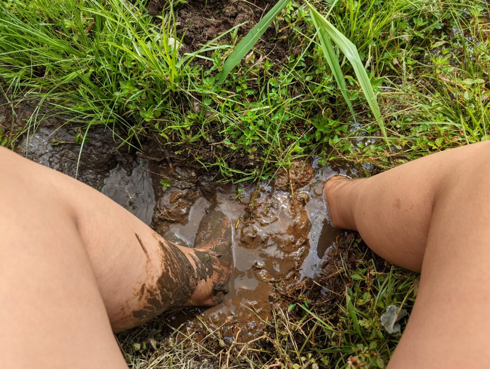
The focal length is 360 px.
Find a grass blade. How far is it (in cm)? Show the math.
Location: (354, 62)
Opposite edges: (307, 2), (387, 142)
Apparent span = sqrt((387 - 307)**2 + (142 - 2)**2) = 161 px
True span ~ 30.0 cm
Distance from the camera = focal length * true span / apparent span = 360 * 30.0 / 161 = 67.1 cm
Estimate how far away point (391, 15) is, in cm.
75.0
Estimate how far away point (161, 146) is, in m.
0.78
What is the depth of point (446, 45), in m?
0.82
